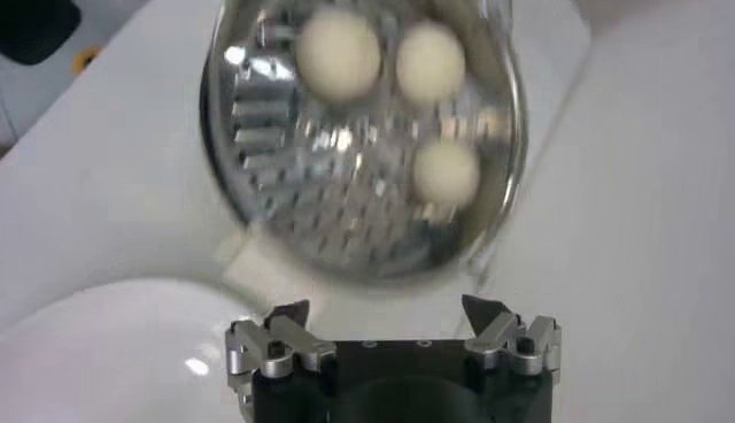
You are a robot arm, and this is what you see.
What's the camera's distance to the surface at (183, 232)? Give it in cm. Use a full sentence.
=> The scene depth at the surface at (183, 232) is 43.1 centimeters.
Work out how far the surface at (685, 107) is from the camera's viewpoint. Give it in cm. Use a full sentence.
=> The distance from the camera to the surface at (685, 107) comes out to 55.5 centimeters.
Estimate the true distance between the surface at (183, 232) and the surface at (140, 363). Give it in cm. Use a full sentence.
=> The surface at (140, 363) lies at a distance from the surface at (183, 232) of about 14.7 centimeters.
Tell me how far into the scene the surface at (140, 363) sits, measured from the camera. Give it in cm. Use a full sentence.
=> From the viewpoint of this photo, the surface at (140, 363) is 40.7 centimeters away.
